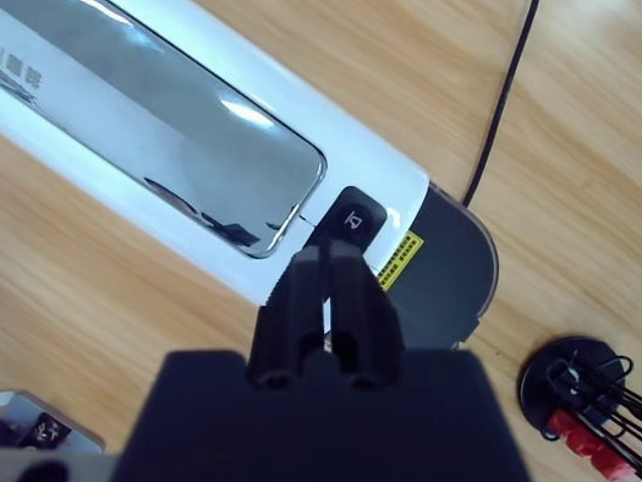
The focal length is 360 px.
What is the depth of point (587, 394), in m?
0.359
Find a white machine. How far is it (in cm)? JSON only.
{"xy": [83, 58], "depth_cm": 13.2}
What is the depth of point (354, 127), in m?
0.149
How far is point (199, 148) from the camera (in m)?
0.138
